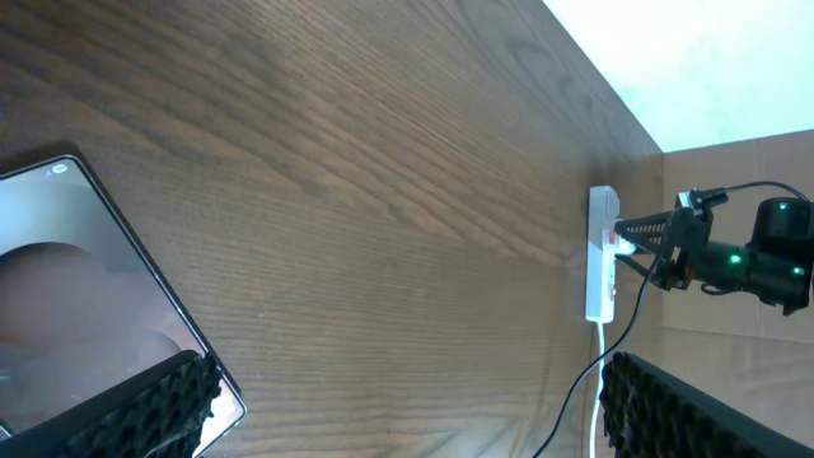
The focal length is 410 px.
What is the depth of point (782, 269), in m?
0.471
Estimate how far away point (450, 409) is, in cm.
38.1
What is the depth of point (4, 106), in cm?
17.6
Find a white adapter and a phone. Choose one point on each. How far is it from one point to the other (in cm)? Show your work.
White adapter: at (608, 246), depth ≈ 59.4 cm
Phone: at (97, 322), depth ≈ 18.8 cm
Difference in the image plane ≈ 43.1 cm
Depth difference = 59.4 - 18.8 = 40.6 cm
Straight-line distance = sqrt(difference in the image plane^2 + depth difference^2) = sqrt(43.1^2 + 40.6^2) = 59.2 cm
